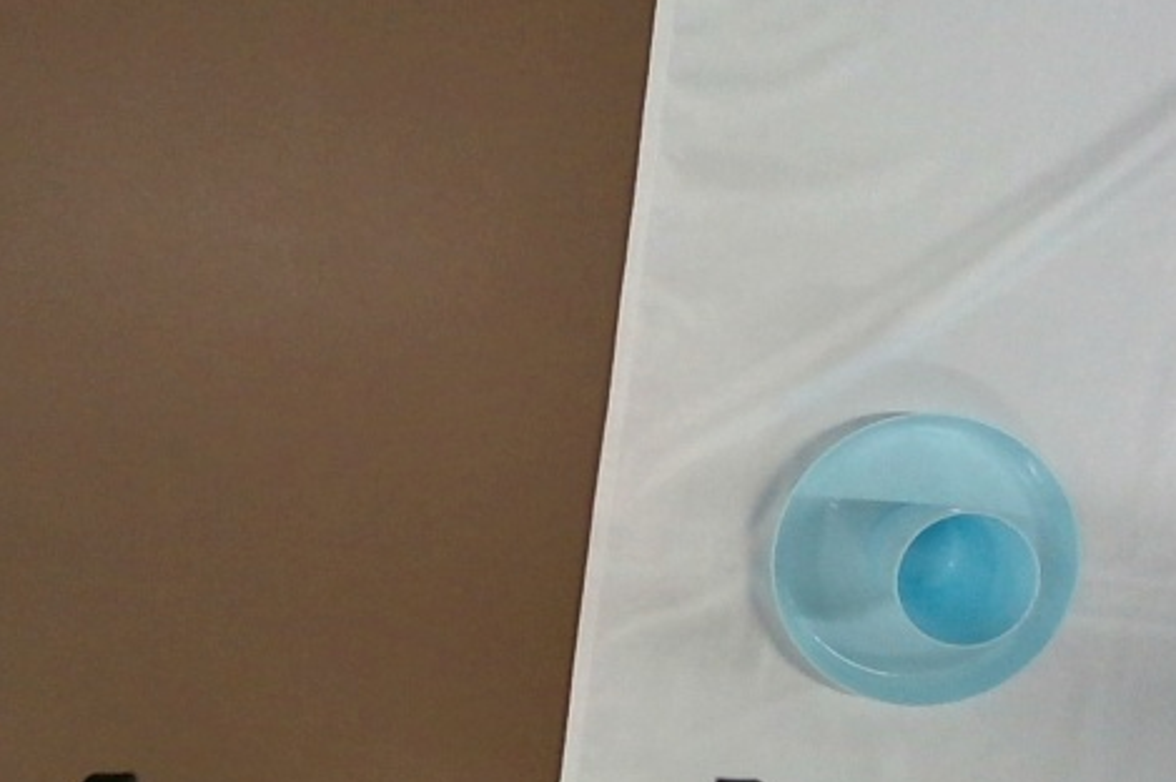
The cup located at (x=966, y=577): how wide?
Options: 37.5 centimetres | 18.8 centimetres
18.8 centimetres
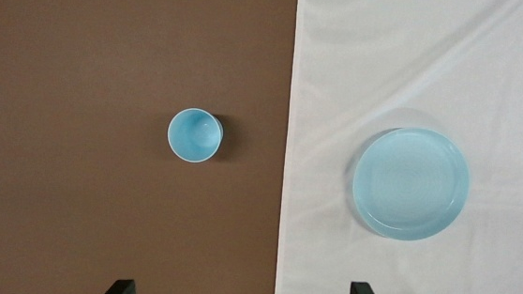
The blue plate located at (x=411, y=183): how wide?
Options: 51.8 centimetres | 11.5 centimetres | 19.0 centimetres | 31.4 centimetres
19.0 centimetres
